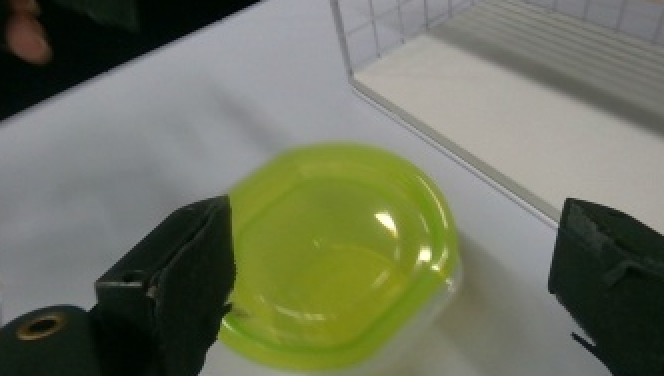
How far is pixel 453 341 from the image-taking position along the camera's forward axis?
19.4cm

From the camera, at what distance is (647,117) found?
0.240 metres

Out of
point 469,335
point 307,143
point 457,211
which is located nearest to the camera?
point 469,335

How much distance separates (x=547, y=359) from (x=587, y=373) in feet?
0.052

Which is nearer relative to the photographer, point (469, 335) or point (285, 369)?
point (285, 369)

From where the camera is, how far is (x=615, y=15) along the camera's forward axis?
1.015 feet

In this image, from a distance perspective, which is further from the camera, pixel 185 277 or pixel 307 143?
pixel 307 143

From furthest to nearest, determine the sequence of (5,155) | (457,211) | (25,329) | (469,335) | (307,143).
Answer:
(5,155) → (307,143) → (457,211) → (469,335) → (25,329)

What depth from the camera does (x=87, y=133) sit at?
1.246 ft

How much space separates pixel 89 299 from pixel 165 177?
98 mm

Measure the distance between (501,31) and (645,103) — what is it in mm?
119

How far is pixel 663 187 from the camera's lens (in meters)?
0.208

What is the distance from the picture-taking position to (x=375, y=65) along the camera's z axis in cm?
33.0

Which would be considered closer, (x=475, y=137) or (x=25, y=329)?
(x=25, y=329)

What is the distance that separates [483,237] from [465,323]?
51 millimetres

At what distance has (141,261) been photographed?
0.072 m

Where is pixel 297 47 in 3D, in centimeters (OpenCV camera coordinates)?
(-3.2, -12.9, 40.5)

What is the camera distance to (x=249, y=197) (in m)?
0.192

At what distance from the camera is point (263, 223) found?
18.7 centimetres

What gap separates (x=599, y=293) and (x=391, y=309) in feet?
0.269

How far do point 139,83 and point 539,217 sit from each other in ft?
1.212

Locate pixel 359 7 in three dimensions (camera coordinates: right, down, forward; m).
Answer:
(0.027, -0.178, 0.432)

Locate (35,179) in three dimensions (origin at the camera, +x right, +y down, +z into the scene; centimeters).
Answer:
(-23.4, -0.7, 35.0)
